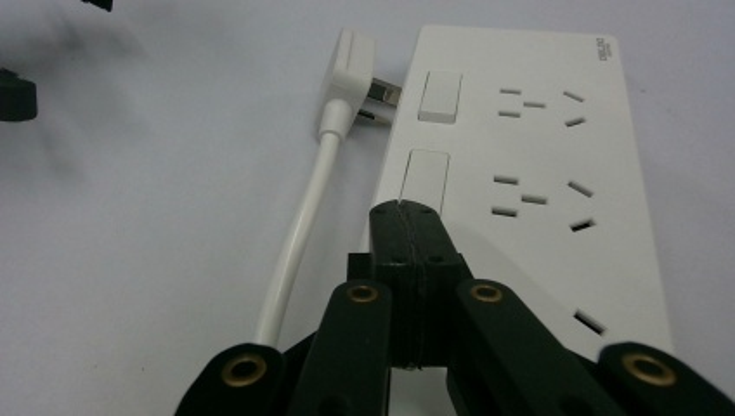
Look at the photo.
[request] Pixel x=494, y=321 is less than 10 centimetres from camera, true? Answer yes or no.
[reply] yes
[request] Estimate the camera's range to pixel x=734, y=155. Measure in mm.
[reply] 153 millimetres
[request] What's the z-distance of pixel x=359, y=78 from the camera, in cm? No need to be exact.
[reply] 15 centimetres
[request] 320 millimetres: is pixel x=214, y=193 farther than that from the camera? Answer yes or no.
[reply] no
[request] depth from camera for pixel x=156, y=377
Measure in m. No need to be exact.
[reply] 0.13 metres
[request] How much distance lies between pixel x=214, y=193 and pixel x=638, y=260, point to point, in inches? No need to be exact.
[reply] 6 inches
